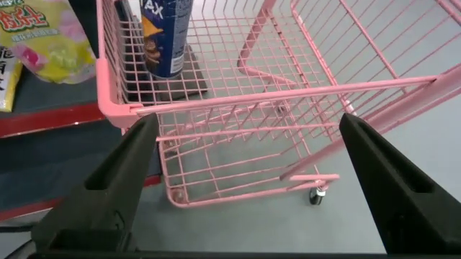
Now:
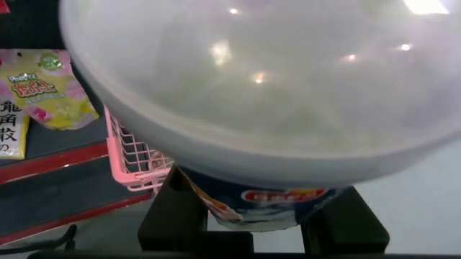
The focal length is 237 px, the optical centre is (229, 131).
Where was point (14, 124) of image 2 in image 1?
[3, 72]
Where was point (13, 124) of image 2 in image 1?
[1, 72]
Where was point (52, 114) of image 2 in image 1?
[46, 58]
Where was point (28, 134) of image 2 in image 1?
[18, 86]
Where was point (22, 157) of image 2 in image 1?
[9, 110]
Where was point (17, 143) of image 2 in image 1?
[4, 93]
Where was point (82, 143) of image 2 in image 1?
[80, 100]
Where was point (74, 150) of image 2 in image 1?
[71, 107]
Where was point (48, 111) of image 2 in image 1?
[40, 53]
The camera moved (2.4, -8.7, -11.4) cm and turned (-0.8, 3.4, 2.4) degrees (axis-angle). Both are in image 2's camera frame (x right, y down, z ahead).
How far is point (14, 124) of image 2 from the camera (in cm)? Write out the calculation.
Same point in image 1: (3, 72)
Lens distortion: small
With the camera's turn undone = (3, 72) rotated by (0.8, -3.4, -2.4) degrees = (-29, 75)
Shift in y = 75 − 124 = -49 px
Pixels from centre = 75 − 131 = -56 px
Depth = (focal length × move down − pixels from centre × move ahead) / shift = (237 × (-8.7) − (-56) × (-11.4)) / (-49) = (-2061.9 − 638.4) / (-49) = -2700.3 / (-49) = 55.1 cm
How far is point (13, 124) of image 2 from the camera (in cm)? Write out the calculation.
Same point in image 1: (1, 72)
Lens distortion: small
With the camera's turn undone = (1, 72) rotated by (0.8, -3.4, -2.4) degrees = (-31, 75)
Shift in y = 75 − 124 = -49 px
Pixels from centre = 75 − 131 = -56 px
Depth = (focal length × move down − pixels from centre × move ahead) / shift = (237 × (-8.7) − (-56) × (-11.4)) / (-49) = (-2061.9 − 638.4) / (-49) = -2700.3 / (-49) = 55.1 cm
